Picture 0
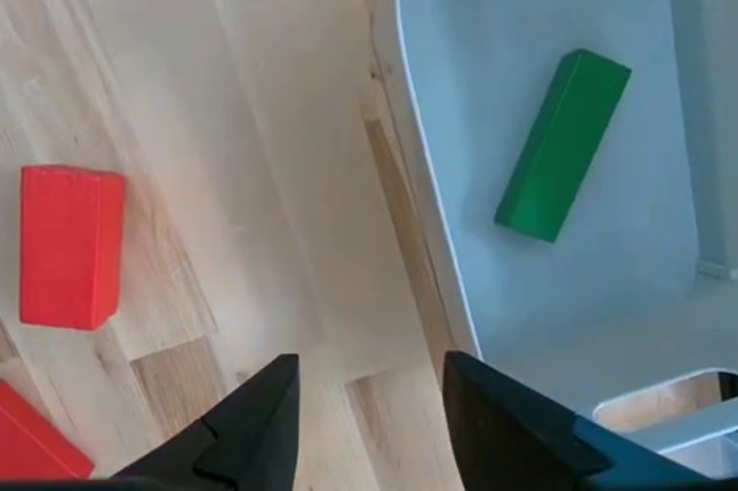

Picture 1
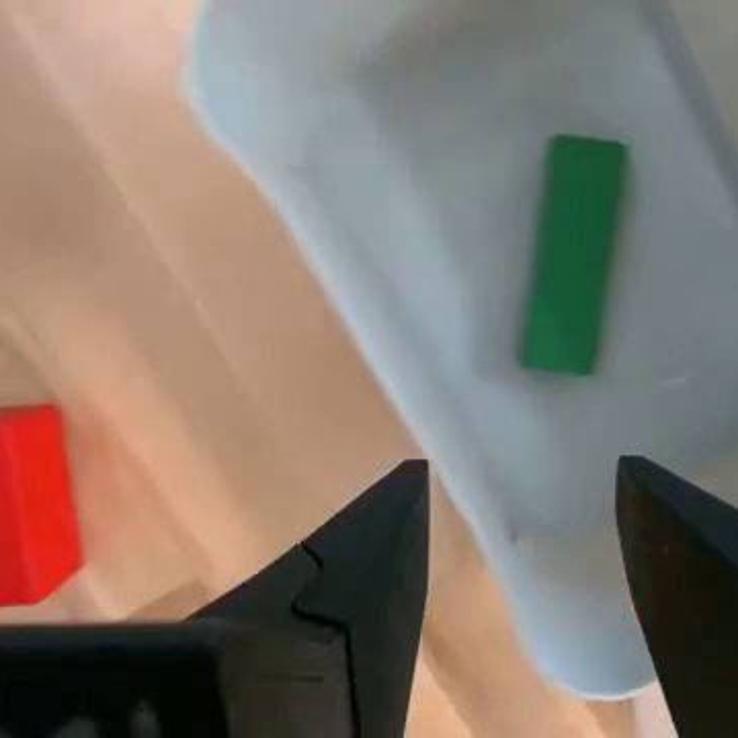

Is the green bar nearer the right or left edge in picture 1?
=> right
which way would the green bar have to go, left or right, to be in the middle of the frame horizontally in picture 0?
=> left
